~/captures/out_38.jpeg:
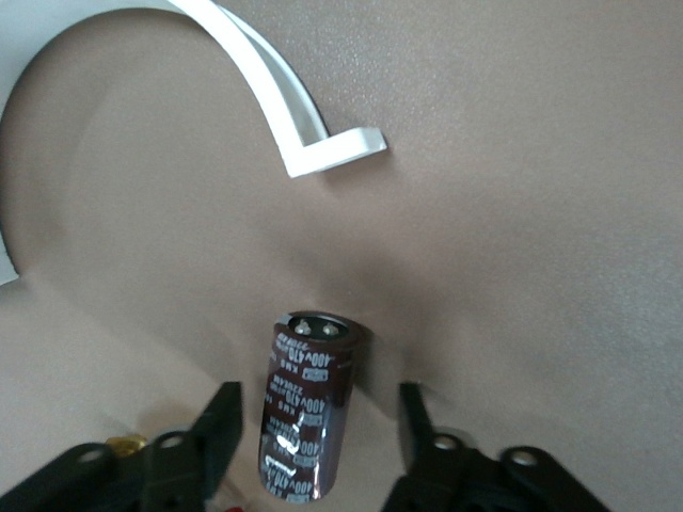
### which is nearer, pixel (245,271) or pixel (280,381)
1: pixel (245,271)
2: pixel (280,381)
2

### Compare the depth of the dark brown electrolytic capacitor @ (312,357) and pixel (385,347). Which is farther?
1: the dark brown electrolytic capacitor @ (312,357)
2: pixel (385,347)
2

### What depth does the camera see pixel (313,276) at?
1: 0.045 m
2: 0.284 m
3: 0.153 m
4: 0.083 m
3

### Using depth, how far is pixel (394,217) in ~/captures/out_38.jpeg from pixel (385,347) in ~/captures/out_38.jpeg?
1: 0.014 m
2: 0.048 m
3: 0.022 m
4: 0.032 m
2

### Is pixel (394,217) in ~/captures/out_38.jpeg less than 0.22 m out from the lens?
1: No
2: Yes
2

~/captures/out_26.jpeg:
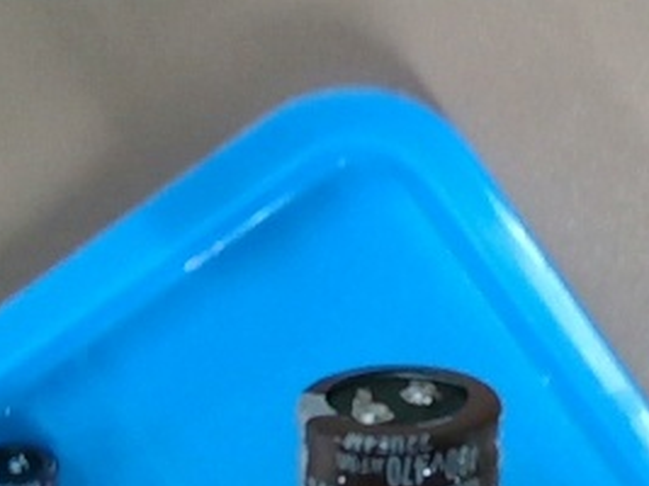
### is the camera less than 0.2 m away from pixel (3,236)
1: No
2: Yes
1

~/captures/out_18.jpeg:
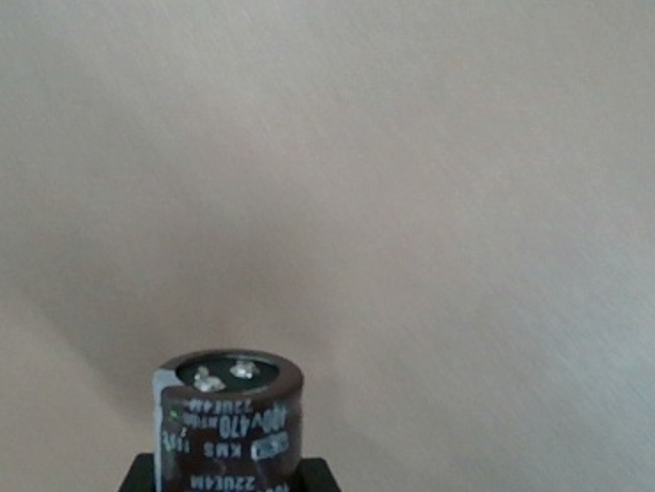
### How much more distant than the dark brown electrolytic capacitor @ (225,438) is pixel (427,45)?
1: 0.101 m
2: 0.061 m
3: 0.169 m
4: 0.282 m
2

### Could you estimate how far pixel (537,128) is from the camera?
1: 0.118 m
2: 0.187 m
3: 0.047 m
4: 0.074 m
2

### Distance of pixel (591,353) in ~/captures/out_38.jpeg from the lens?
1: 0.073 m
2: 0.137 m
2

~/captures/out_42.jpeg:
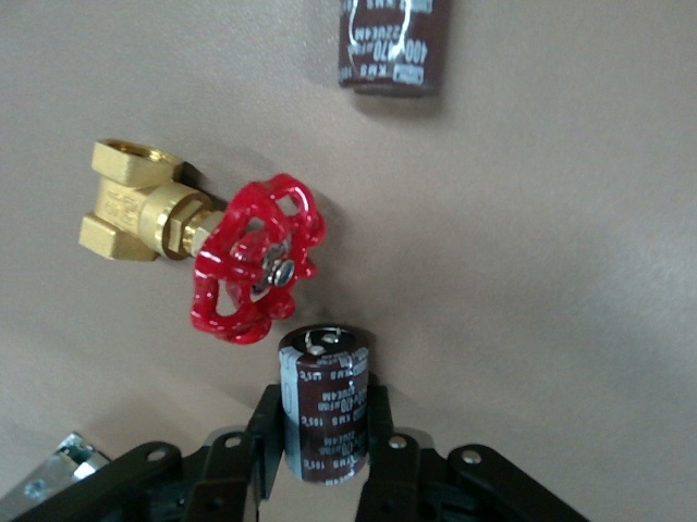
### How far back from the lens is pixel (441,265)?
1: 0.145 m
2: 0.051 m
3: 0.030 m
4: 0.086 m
1

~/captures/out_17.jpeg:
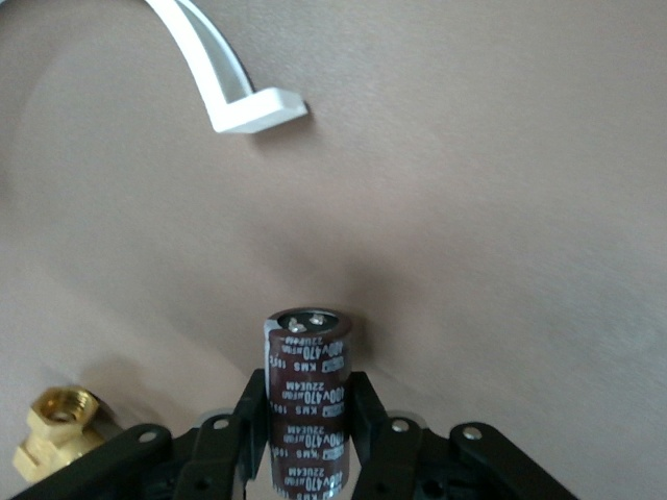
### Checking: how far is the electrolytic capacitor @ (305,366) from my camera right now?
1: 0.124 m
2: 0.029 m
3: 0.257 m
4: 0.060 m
1

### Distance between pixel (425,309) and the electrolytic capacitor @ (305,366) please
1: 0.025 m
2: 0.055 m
2

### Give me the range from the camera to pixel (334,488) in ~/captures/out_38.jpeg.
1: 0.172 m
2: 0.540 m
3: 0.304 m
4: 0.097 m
1

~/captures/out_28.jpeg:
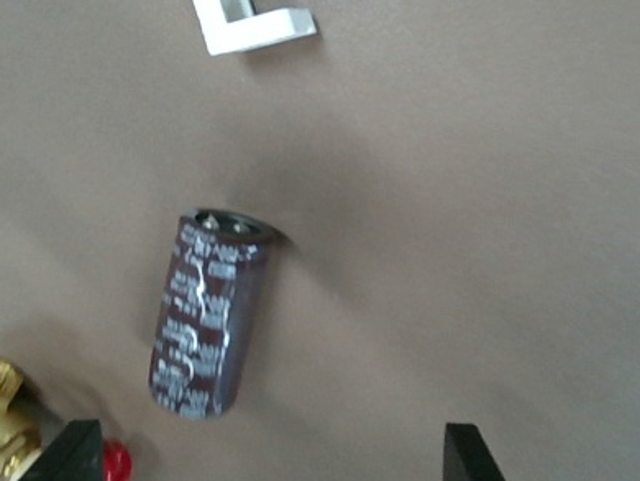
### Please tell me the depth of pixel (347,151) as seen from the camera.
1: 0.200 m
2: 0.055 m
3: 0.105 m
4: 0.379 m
1

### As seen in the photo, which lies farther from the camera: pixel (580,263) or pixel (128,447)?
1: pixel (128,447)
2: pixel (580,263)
1

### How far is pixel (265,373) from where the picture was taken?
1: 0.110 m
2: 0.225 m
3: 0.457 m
2

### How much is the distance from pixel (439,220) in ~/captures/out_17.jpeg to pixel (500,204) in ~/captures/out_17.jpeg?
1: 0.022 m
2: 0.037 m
1

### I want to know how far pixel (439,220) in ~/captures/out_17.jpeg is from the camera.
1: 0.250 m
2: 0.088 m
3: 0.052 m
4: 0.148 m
4

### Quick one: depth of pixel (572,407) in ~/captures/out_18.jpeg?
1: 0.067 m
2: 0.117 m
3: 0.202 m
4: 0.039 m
3

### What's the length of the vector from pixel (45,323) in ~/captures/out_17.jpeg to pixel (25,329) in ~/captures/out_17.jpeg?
0.013 m

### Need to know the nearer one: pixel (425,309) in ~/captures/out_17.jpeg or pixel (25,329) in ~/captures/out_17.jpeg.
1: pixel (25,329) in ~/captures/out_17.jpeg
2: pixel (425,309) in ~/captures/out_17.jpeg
2

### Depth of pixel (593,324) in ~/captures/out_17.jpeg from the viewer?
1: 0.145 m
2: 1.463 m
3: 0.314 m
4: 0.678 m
1

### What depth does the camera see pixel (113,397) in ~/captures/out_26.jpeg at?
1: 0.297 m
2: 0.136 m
1

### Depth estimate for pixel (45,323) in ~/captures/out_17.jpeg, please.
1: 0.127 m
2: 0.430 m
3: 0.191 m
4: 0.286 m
3

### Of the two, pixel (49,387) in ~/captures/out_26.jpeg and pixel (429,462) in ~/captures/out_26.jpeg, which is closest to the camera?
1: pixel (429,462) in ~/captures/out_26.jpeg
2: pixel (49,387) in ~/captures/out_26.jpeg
1

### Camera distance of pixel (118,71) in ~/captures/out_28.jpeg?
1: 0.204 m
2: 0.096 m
1

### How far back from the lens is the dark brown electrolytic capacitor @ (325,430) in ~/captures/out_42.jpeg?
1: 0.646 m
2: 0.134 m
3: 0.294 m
2

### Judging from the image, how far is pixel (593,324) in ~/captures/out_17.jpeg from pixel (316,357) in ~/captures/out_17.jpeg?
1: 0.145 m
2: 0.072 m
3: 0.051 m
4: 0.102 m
4

